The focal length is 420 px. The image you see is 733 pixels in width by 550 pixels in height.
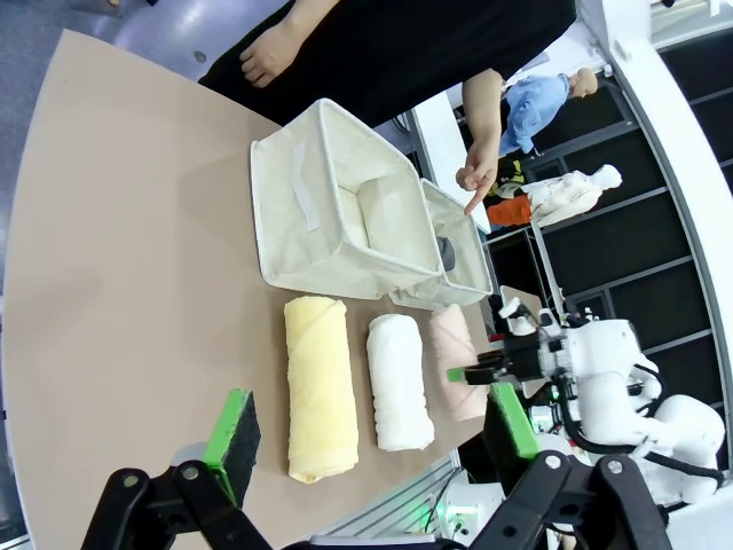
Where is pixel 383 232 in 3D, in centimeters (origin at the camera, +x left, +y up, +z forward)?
(-3.2, 8.7, 73.2)

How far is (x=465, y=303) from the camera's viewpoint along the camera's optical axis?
0.92m

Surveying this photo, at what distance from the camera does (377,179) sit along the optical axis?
2.440ft

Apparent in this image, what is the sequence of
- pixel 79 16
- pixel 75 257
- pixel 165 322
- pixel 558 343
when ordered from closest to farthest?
pixel 75 257, pixel 165 322, pixel 558 343, pixel 79 16

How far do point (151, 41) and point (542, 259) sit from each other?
3865 millimetres

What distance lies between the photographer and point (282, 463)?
1.443ft

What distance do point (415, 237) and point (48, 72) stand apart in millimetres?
598

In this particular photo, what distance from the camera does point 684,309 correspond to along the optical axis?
3185mm

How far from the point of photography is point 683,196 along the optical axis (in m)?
3.01

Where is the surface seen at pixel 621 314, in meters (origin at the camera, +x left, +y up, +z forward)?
(-2.556, -0.331, 3.599)

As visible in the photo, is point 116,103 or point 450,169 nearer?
point 116,103

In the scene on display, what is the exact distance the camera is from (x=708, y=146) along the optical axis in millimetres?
2864

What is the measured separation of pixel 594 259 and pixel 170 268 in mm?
4195

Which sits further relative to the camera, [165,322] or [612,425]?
[612,425]

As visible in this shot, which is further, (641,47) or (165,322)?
(641,47)

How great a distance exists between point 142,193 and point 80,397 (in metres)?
0.22

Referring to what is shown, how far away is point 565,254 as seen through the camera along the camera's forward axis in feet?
12.94

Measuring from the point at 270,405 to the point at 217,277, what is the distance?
0.16m

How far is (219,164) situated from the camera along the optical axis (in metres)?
0.50

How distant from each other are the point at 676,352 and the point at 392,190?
13.147 feet

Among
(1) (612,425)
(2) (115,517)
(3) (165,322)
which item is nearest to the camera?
(2) (115,517)

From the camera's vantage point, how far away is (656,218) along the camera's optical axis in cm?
335.9

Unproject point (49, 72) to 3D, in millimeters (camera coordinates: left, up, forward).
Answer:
(336, 222, 310)
